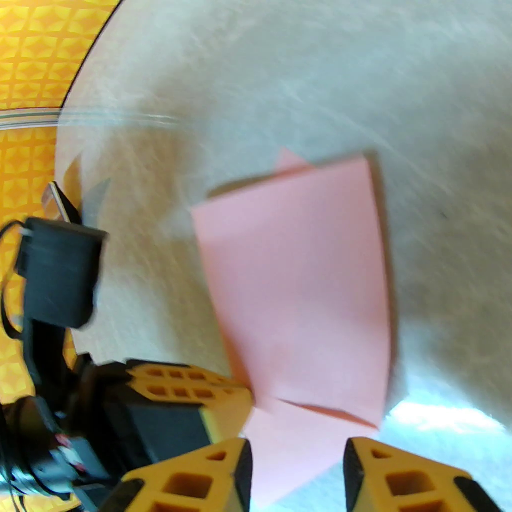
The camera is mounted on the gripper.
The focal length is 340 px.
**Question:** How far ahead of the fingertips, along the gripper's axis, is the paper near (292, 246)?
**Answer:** 7.3 cm

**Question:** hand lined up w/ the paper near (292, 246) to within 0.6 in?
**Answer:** no

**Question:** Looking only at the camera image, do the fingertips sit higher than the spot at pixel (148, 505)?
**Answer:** yes

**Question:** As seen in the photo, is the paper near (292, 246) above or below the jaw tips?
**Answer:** above

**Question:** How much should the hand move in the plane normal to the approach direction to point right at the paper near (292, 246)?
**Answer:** left 0.2 cm, up 3.1 cm

